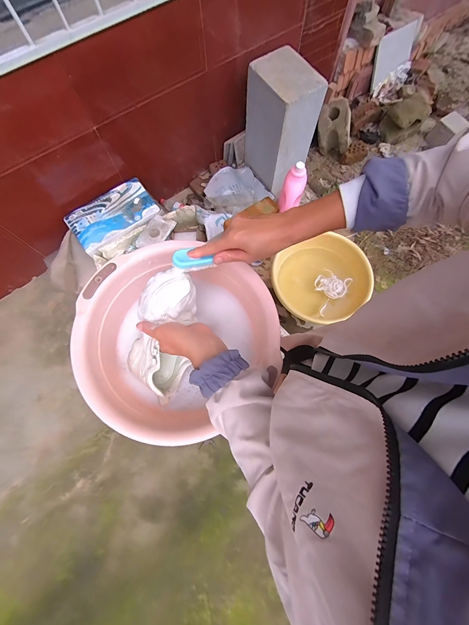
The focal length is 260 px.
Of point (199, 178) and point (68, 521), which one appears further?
point (199, 178)

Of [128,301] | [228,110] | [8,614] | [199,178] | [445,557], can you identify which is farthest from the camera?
[199,178]

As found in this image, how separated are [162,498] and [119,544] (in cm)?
21.9

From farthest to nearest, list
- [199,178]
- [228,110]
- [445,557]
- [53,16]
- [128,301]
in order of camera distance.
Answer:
1. [199,178]
2. [228,110]
3. [53,16]
4. [128,301]
5. [445,557]

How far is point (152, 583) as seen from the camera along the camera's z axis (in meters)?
1.031

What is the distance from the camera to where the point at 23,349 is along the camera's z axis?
55.93 inches

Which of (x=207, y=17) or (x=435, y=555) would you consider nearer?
(x=435, y=555)

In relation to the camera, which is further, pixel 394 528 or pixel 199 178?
pixel 199 178

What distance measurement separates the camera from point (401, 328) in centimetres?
25.4

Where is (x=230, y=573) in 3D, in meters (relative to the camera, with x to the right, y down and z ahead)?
(-0.016, 1.068, 1.068)

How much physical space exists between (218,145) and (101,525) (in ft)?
6.623

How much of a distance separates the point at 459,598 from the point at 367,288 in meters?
1.023

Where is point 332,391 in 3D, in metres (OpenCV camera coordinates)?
(0.098, 0.079, 0.261)

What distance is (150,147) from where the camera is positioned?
1.449 m

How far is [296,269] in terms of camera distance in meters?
1.027

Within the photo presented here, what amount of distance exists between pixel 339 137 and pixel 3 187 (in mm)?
1880

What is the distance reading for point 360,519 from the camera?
0.182 meters

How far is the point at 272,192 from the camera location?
160.4 cm

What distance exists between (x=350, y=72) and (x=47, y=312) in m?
2.465

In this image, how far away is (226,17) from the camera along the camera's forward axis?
1.111m

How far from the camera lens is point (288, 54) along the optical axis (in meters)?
1.227

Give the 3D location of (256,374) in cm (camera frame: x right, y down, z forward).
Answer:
(3.2, 9.2, 38.5)

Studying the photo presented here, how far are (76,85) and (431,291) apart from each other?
1749mm
